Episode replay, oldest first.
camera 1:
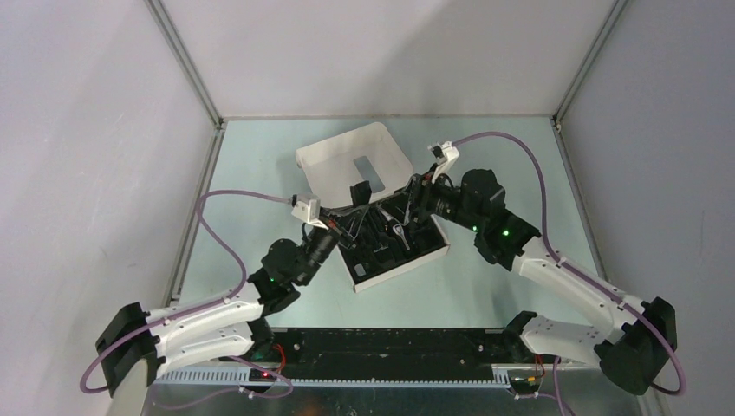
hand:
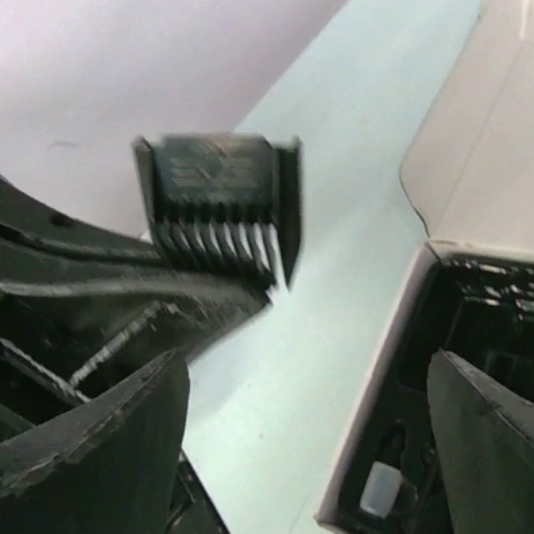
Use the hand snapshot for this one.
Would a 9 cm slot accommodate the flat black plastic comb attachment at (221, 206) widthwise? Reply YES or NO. YES
